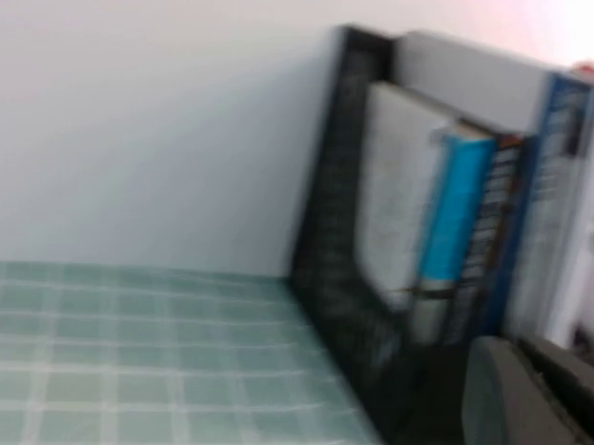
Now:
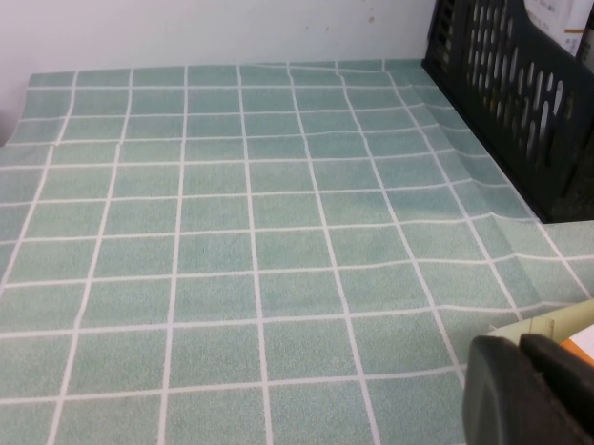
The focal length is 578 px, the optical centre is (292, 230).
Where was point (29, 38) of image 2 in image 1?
out of view
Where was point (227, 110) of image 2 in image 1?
[96, 312]
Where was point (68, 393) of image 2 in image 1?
out of view
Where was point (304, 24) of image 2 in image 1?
[183, 238]
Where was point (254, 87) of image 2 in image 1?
[126, 291]
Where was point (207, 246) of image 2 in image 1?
out of view
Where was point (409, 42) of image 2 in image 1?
[276, 263]
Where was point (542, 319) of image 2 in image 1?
out of view
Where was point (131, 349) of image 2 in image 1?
out of view
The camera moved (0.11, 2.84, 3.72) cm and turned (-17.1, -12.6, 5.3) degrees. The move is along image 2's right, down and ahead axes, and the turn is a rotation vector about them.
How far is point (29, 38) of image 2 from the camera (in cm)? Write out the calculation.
In image 1: out of view, so can't triangulate
Depth by eye ~ 51.5 cm
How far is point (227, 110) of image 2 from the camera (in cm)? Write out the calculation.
In image 1: (96, 312)
Lens distortion: small
Corrected for the turn = (96, 312) rotated by (17.1, 12.6, -5.3) degrees = (231, 149)
Shift in y = 149 - 110 = 39 px
Pixels from centre = 149 - 230 = -81 px
Depth = (focal length * move down - pixels from centre * move ahead) / shift = (578 * 2.84 - (-81) * 3.72) / 39 = (1641.52 - (-301.32)) / 39 = 1942.84 / 39 = 49.8 cm
